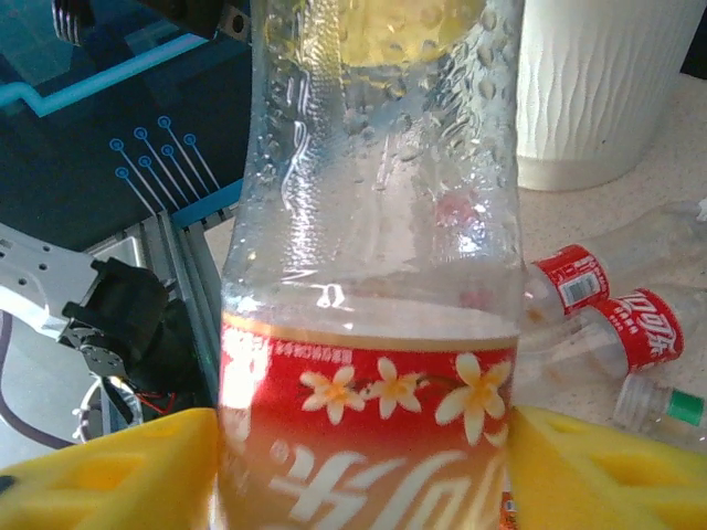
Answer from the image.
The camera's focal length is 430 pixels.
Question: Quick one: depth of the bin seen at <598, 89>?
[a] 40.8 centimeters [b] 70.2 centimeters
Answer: a

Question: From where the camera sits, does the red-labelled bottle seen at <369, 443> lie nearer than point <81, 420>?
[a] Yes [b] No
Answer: a

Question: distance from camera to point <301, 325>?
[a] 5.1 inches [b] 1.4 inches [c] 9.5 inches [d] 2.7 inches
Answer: d

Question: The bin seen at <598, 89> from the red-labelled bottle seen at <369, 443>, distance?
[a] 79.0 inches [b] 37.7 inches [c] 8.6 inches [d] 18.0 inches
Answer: d

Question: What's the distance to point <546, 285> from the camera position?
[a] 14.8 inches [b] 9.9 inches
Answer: a

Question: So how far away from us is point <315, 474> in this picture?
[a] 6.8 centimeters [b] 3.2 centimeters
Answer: a

